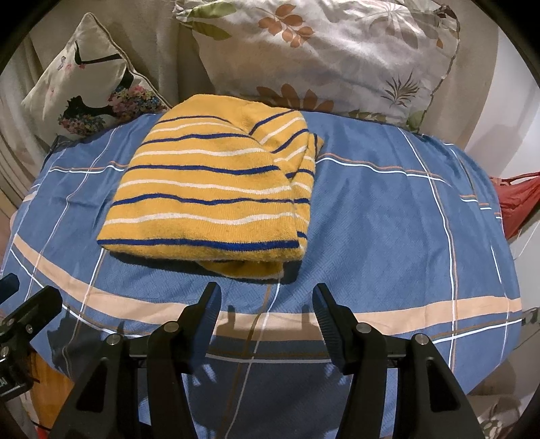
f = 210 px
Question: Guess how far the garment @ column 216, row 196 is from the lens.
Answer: Its depth is about 18.3 centimetres.

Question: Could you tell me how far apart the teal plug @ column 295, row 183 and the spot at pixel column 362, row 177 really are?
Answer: The camera can't see the teal plug from here.

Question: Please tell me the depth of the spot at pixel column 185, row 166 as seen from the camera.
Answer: 19.8 centimetres or so.

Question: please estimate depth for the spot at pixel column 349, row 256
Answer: Close to 20.6 centimetres.

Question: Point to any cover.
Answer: column 405, row 220

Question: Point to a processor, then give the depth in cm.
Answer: I can't find the processor in this picture.

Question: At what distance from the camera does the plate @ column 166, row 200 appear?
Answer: This photo doesn't show any plate.

